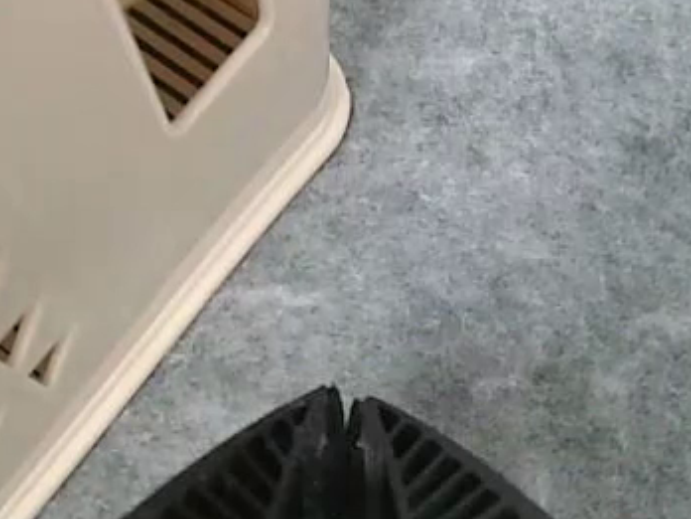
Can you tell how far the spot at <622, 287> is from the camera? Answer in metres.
approximately 0.177 m
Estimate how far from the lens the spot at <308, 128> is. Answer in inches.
approximately 7.1 in
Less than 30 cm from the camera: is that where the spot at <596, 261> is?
yep
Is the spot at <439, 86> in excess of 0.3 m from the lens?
nope
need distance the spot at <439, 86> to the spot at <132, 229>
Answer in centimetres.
approximately 8.4 cm
